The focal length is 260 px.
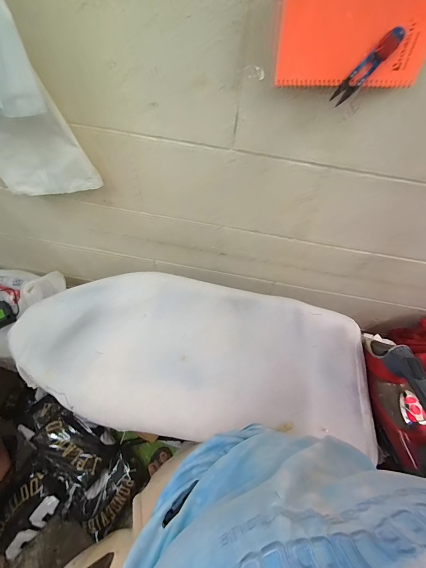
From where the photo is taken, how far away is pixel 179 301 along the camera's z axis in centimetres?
60.3

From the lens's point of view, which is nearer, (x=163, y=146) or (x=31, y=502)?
(x=163, y=146)

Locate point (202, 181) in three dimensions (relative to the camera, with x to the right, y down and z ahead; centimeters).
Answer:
(-2.4, -23.5, 61.0)

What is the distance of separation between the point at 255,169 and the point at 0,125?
0.536m

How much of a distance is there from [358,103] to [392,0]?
0.391 feet

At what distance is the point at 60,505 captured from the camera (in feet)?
2.959

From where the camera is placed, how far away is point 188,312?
1.955ft

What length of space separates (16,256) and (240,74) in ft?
3.279

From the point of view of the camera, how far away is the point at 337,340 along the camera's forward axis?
60.2cm

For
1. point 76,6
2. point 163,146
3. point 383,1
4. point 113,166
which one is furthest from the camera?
point 113,166

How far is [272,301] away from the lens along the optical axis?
668 mm

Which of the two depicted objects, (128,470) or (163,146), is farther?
(128,470)

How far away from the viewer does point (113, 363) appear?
52.3cm

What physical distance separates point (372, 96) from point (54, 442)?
129.5cm

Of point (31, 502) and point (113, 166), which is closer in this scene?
point (113, 166)

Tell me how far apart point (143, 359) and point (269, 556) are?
0.424 metres

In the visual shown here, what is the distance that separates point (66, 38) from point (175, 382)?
2.016ft

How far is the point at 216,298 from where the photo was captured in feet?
2.088

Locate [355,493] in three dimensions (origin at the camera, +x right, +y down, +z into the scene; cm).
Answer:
(11.1, 16.3, 20.6)

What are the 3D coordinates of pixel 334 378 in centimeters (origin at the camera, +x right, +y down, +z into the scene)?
(25.4, 19.8, 55.4)

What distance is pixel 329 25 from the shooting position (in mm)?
352

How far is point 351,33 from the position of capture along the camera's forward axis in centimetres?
35.4

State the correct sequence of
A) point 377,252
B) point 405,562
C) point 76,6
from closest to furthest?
point 405,562
point 76,6
point 377,252
